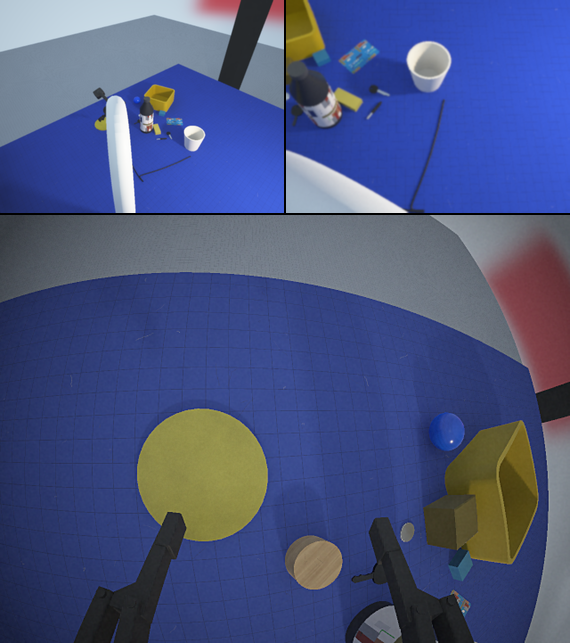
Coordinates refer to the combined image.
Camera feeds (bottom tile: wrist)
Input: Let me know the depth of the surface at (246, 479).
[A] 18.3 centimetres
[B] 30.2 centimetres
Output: A
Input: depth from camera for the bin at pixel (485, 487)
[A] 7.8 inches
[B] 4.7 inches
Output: A
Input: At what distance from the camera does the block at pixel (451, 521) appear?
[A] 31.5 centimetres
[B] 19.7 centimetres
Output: B
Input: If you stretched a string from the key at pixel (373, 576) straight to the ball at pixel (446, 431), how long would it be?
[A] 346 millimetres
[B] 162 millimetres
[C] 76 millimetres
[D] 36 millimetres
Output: B
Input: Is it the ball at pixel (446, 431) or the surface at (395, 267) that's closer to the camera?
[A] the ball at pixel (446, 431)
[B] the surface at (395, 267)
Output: A
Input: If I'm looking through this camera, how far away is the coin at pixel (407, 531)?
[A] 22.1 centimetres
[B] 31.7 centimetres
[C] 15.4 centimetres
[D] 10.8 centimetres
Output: A
